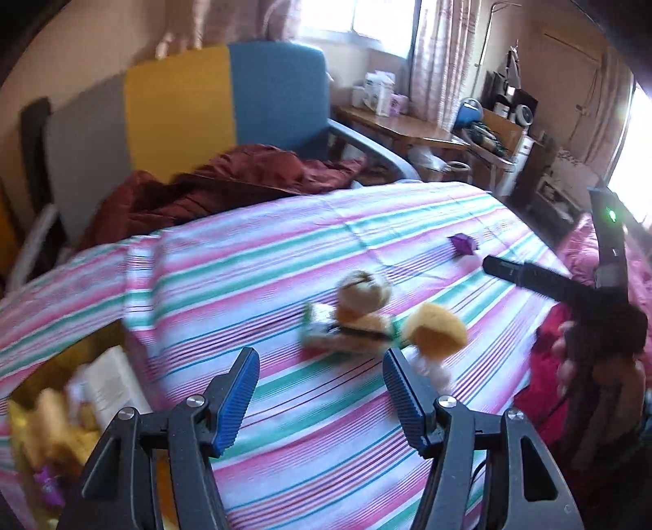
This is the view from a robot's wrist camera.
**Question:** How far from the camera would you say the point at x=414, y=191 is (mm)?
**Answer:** About 523 mm

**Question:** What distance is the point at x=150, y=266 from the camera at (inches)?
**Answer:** About 12.5 in

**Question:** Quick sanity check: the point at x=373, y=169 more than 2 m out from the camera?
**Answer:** No

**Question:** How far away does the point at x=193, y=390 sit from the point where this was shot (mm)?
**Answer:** About 210 mm

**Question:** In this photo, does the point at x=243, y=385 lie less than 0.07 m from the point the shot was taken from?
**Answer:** No

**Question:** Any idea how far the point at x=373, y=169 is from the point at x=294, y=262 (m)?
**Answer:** About 0.646 m

